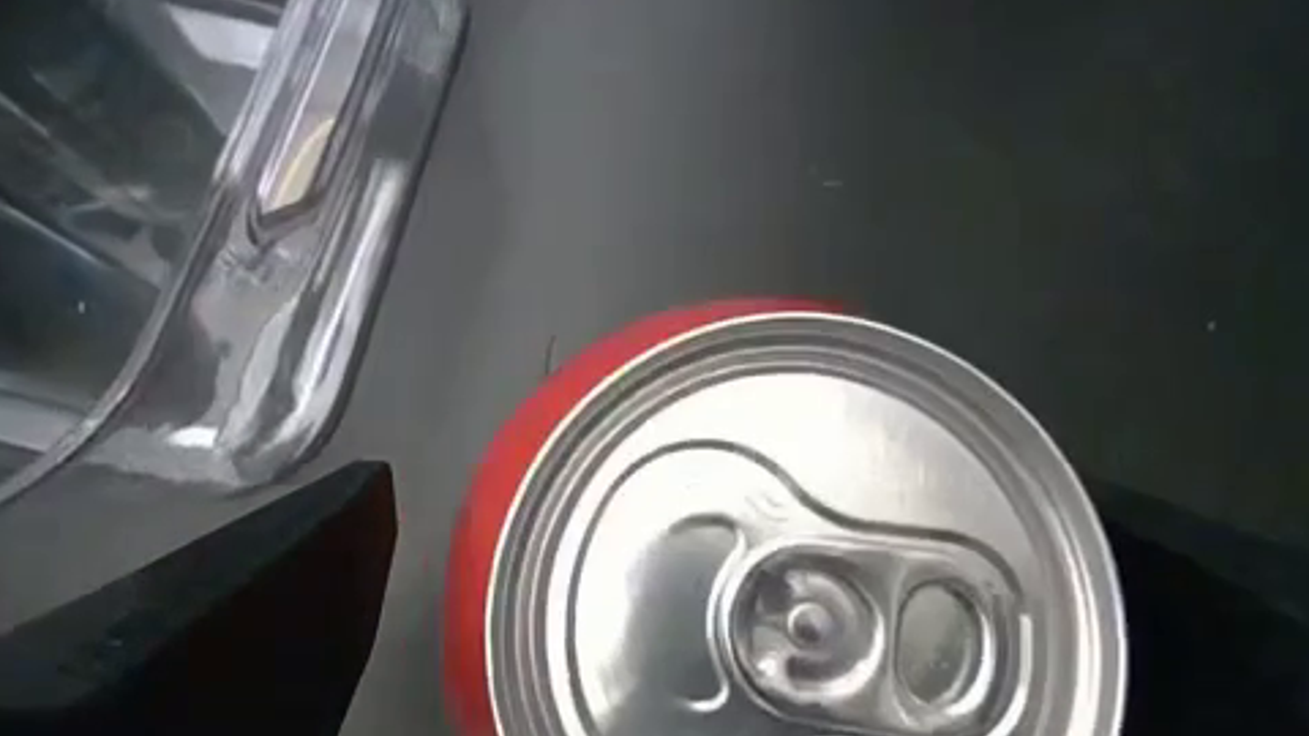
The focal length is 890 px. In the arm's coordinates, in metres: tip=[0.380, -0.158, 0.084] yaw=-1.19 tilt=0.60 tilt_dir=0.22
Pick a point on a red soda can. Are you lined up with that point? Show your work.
Red soda can: pixel (803, 590)
Where the gripper would land if it went straight down: (713, 504)
Error right in the picture ≈ 0.002 m
Error up in the picture ≈ -0.009 m
Picture right, in the arm's axes = (cos(yaw), sin(yaw)) = (cos(-1.19), sin(-1.19)) = (0.372, -0.928)
Picture up, in the arm's axes = (-sin(yaw), cos(yaw)) = (0.928, 0.372)
Move = error right × picture right + error up × picture up = 0.002 × (0.372, -0.928) + (-0.009) × (0.928, 0.372) = (-0.008, -0.005) m
New position = tip + move = (0.380, -0.158) + (-0.008, -0.005) = (0.372, -0.163) m
Length of the move = √((-0.008)² + (-0.005)²) = 0.009 m
Lined up (within 0.02 m)? 0.009 < 0.02, so yes
